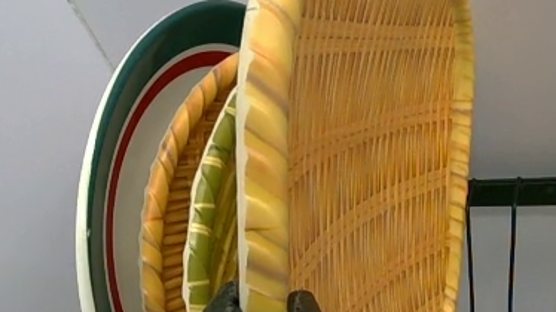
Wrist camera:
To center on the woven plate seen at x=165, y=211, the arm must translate left.
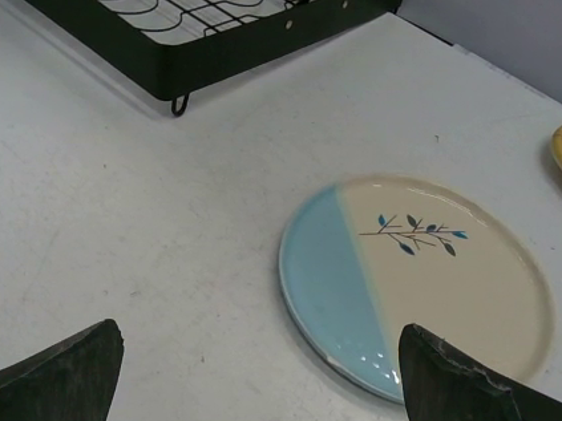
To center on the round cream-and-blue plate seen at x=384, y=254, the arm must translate right.
